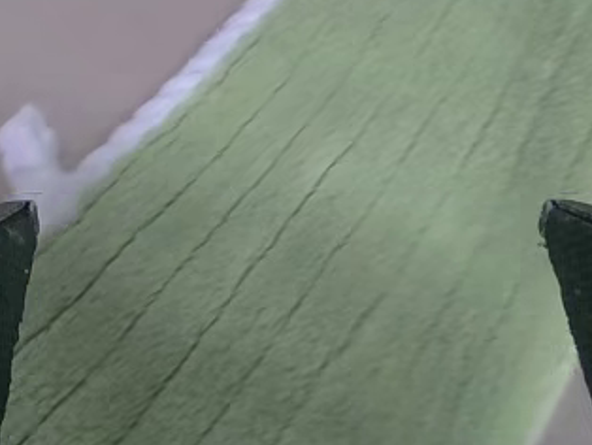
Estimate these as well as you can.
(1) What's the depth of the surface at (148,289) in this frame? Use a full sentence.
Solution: The depth of the surface at (148,289) is 152 millimetres.
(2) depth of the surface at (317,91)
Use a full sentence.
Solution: In this image, the depth of the surface at (317,91) is roughly 193 millimetres.
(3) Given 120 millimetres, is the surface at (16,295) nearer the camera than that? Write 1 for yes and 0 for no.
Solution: 1
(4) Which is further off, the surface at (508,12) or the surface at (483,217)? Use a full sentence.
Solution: Of the surface at (508,12) and the surface at (483,217), the more distant from the viewpoint is the surface at (508,12).
